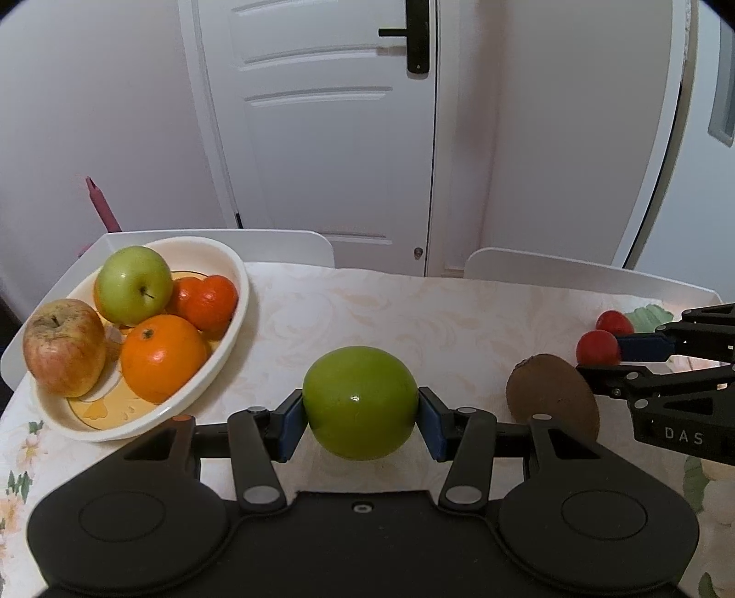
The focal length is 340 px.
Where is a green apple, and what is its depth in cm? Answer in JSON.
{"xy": [360, 401], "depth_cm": 12.5}
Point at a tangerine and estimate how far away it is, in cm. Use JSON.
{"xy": [206, 301], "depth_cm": 20.2}
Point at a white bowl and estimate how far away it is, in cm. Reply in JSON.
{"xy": [232, 331], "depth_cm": 19.7}
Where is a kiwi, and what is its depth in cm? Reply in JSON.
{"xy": [551, 396], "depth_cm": 15.9}
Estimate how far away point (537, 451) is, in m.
0.075
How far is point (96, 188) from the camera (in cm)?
36.8
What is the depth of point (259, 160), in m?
1.117
